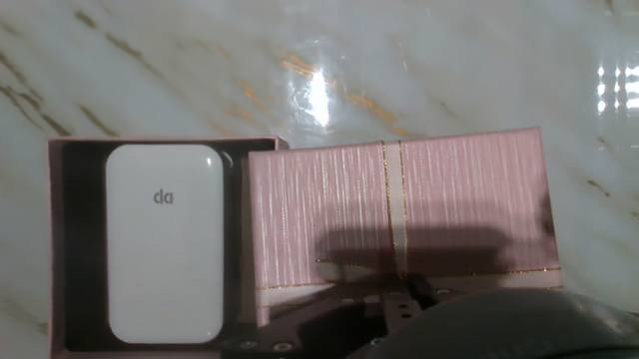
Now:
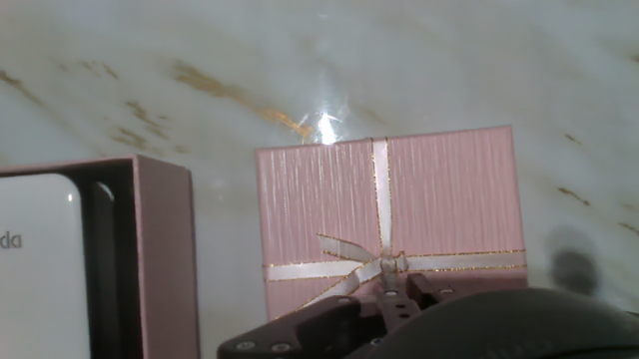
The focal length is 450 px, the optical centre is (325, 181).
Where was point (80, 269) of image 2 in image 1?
[216, 223]
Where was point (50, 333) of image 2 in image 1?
[194, 273]
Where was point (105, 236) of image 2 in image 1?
[226, 197]
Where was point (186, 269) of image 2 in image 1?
hidden
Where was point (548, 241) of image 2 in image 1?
[574, 222]
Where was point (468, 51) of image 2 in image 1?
[528, 59]
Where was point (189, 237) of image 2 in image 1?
hidden
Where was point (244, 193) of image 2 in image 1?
hidden
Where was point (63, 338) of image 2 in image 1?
[204, 277]
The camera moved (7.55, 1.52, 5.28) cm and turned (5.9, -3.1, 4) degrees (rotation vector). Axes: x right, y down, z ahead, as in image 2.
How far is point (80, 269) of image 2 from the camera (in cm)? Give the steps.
Same point in image 1: (216, 223)
Lens distortion: small
With the camera's turn undone = (216, 223) rotated by (-5.9, 3.1, -4) degrees = (245, 276)
Disparity in x = 245 - 80 = 165 px
Pixels from centre = 245 - 325 = -80 px
Depth = (focal length × move right - pixels from centre × move ahead) / disparity = (450 × 7.55 - (-80) × 5.28) / 165 = (3397.5 - (-422.4)) / 165 = 3819.9 / 165 = 23.2 cm
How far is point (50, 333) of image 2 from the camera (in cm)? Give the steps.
Same point in image 1: (194, 273)
Lens distortion: small
With the camera's turn undone = (194, 273) rotated by (-5.9, 3.1, -4) degrees = (225, 329)
Disparity in x = 225 - 50 = 175 px
Pixels from centre = 225 - 325 = -100 px
Depth = (focal length × move right - pixels from centre × move ahead) / disparity = (450 × 7.55 - (-100) × 5.28) / 175 = (3397.5 - (-528)) / 175 = 3925.5 / 175 = 22.4 cm
